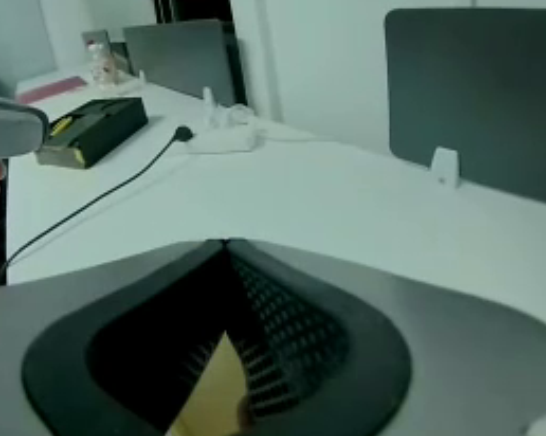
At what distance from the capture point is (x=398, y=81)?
1.398 feet

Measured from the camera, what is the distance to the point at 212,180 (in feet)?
1.882

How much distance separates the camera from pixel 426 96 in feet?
1.348

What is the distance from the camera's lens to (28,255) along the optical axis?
0.451m

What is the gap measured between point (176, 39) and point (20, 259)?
727 millimetres

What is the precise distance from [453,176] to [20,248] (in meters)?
0.670

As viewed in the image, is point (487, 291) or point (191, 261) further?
point (487, 291)

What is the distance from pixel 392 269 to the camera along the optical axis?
0.387 meters

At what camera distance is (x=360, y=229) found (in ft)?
1.443

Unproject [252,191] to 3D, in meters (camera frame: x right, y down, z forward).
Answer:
(-0.032, -0.042, 0.535)

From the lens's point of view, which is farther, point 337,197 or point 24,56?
point 24,56

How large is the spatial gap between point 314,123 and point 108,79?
2.703 feet

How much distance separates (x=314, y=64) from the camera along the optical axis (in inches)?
25.57

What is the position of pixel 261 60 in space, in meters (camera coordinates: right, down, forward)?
(-0.022, -0.382, 0.722)

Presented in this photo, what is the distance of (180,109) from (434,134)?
70.5 cm

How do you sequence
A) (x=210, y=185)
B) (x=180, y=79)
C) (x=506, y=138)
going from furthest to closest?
1. (x=180, y=79)
2. (x=210, y=185)
3. (x=506, y=138)

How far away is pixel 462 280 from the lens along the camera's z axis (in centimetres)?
35.5
